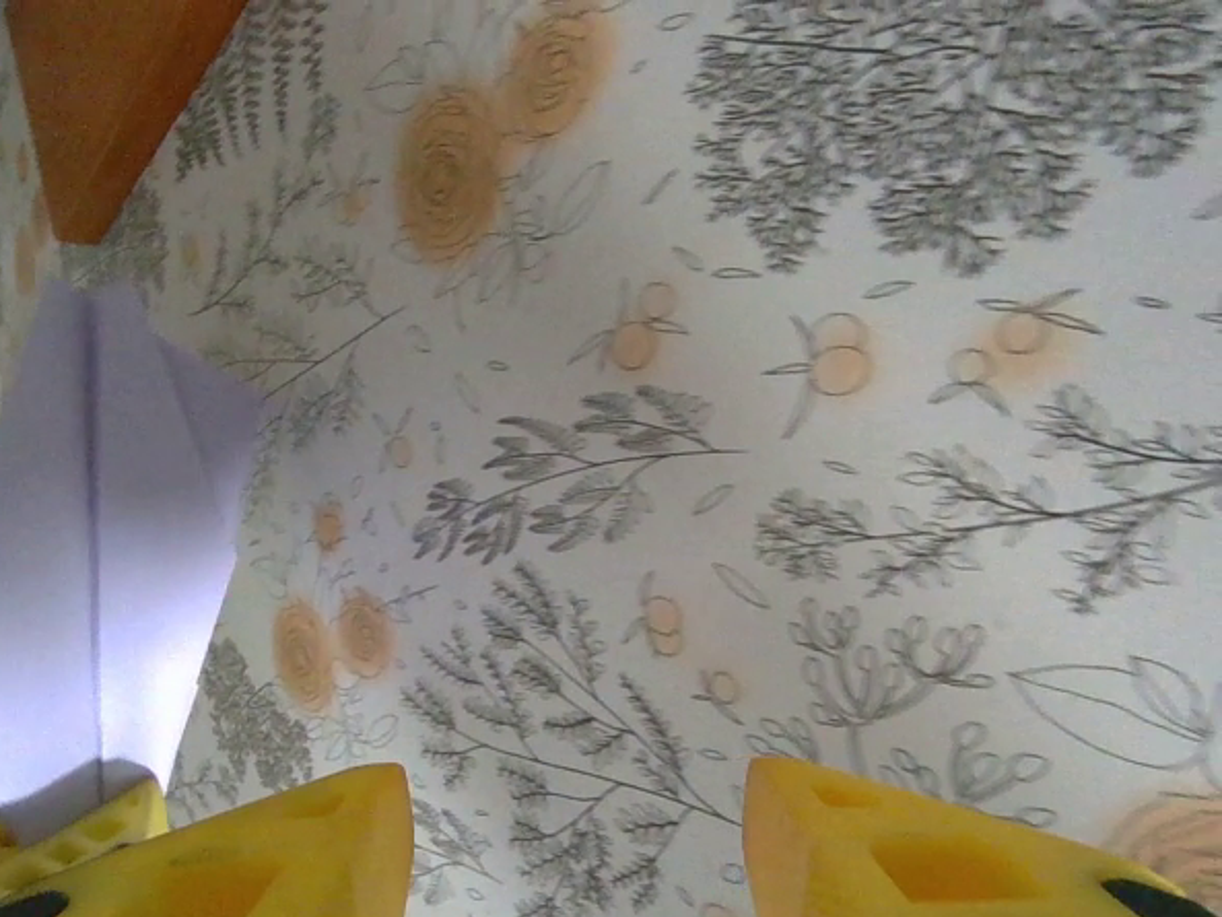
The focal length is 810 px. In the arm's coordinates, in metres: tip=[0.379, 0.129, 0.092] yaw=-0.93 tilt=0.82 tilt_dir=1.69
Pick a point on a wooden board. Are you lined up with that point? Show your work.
Wooden board: at (110, 81)
Going straight down, the gripper lands at: (858, 657)
Gap right in the picture ~ -0.281 m
Gap up in the picture ~ 0.183 m
Picture right, in the arm's axes = (cos(yaw), sin(yaw)) = (cos(-0.93), sin(-0.93)) = (0.598, -0.802)
Picture up, in the arm's axes = (-sin(yaw), cos(yaw)) = (0.802, 0.598)
Move = gap right * picture right + gap up * picture up = -0.281 * (0.598, -0.802) + 0.183 * (0.802, 0.598) = (-0.021, 0.335) m
Target = tip + move = (0.379, 0.129) + (-0.021, 0.335) = (0.358, 0.464) m
Length of the move = sqrt((-0.021)**2 + 0.335**2) = 0.336 m
Lined up (within 0.02 m)? 0.336 >= 0.02, so no
